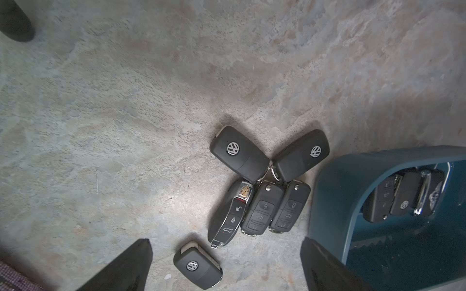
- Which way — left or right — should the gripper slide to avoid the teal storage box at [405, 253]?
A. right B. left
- B. left
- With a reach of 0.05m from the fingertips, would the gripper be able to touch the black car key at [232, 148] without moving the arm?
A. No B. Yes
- A. No
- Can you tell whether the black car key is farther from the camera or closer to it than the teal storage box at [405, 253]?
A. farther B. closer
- B. closer
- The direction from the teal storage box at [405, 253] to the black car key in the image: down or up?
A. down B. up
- B. up
